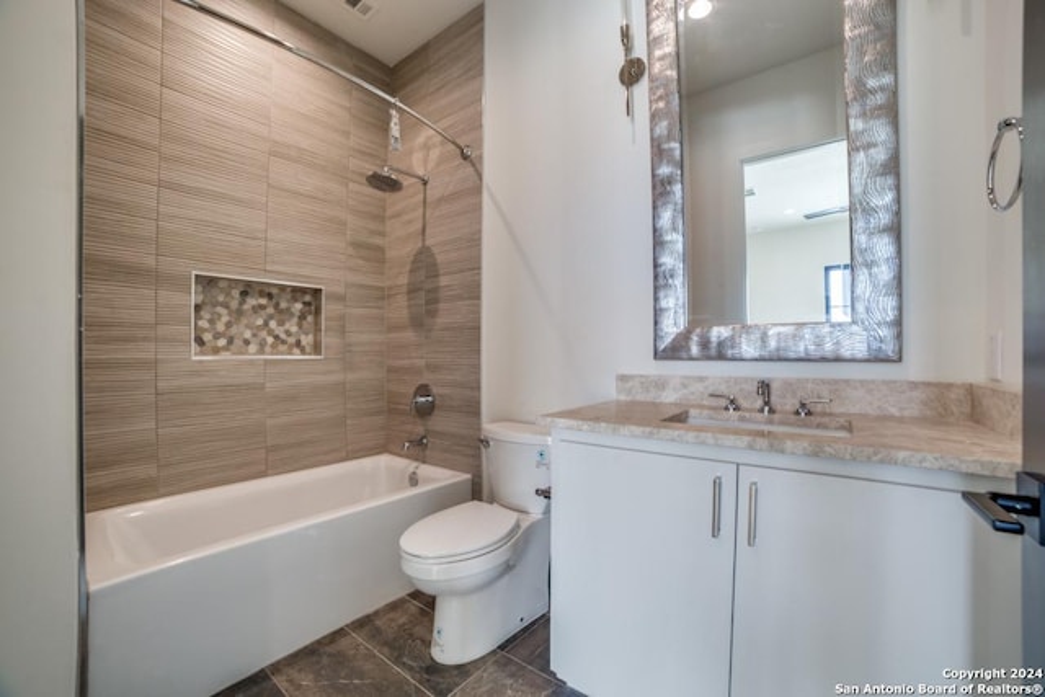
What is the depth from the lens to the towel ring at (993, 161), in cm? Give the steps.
Edges: (1006, 117), (1004, 212)
Actual span across the view ≈ 19.0 cm
Span in pixels = √((1006 - 1004)² + (212 - 117)²) = 95 px
Focal length ≈ 410 px
Distance = focal length · actual span / span in pixels = 410 · 19.0 / 95 = 82.0 cm
